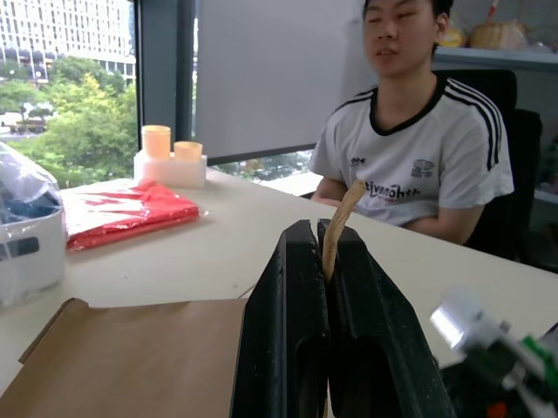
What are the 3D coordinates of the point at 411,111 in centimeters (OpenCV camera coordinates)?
(30.9, -23.0, 80.2)

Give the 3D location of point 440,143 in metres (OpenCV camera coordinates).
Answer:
(0.362, -0.149, 0.767)

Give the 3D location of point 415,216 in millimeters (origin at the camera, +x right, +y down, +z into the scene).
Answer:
(336, 17, 845)

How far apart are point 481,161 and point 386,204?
237 millimetres

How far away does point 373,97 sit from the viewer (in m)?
0.875

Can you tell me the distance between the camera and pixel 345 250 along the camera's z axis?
0.073m

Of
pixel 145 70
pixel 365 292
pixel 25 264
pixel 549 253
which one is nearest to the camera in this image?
pixel 365 292

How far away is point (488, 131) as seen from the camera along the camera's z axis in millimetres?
726

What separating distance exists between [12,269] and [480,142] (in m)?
0.819

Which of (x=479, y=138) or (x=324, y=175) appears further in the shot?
(x=324, y=175)

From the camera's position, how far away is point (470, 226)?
2.537ft

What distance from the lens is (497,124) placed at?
2.416 ft

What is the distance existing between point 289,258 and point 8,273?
38.6 centimetres

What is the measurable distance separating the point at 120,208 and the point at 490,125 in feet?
2.458

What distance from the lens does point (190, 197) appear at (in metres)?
0.696

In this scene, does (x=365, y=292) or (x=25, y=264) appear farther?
(x=25, y=264)

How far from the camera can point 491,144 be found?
0.723 m

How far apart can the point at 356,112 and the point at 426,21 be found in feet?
0.867

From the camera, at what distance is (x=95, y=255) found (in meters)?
0.461

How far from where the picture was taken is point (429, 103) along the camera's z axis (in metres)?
0.787

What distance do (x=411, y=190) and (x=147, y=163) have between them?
23.69 inches

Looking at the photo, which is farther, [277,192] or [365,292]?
[277,192]

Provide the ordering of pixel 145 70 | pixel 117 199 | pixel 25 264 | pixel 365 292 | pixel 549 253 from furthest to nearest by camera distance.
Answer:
pixel 145 70, pixel 549 253, pixel 117 199, pixel 25 264, pixel 365 292
